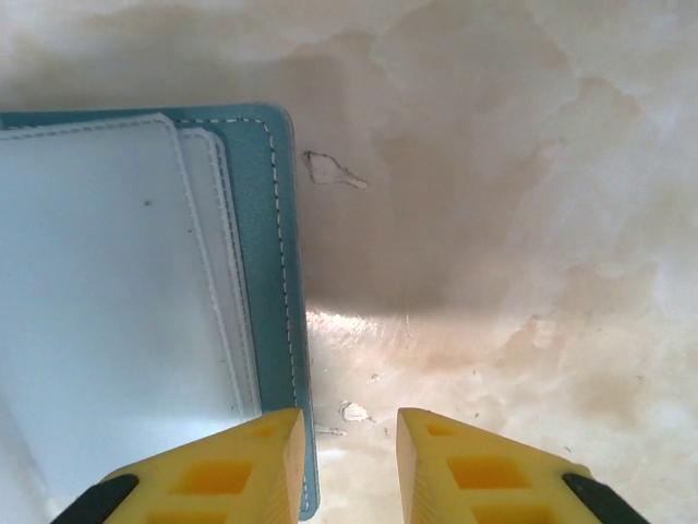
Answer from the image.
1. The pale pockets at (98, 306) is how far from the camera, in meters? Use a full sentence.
The z-distance from the camera to the pale pockets at (98, 306) is 0.104 m.
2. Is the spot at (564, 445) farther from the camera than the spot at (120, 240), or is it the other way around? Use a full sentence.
In this photo, of the spot at (564, 445) and the spot at (120, 240), the more distant one is the spot at (564, 445).
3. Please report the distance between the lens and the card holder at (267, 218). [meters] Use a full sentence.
The card holder at (267, 218) is at a depth of 0.100 m.
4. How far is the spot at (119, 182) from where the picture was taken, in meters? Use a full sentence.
In camera coordinates, the spot at (119, 182) has a depth of 0.094 m.
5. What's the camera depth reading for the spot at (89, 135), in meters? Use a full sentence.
The z-distance from the camera to the spot at (89, 135) is 0.090 m.
